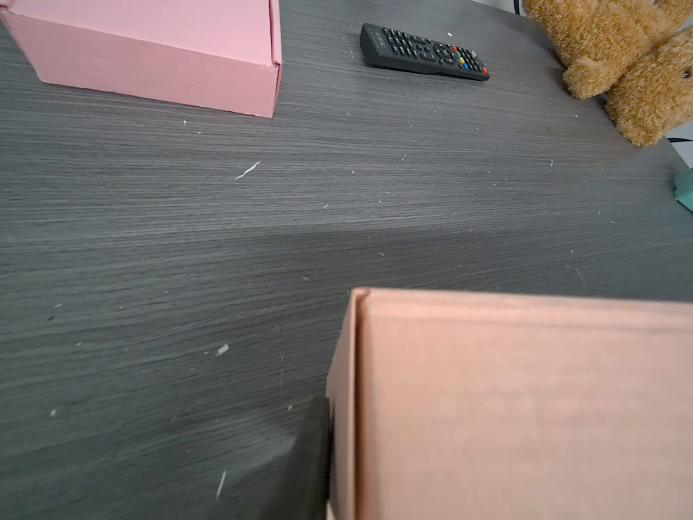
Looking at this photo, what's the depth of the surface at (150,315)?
15.6 centimetres.
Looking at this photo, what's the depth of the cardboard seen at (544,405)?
5.7 centimetres.
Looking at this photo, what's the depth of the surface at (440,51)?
32.8 centimetres.
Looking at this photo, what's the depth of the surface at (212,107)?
21.6 centimetres.
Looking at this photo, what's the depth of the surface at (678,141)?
52.2 centimetres.
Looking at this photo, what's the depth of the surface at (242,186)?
20.2 centimetres.
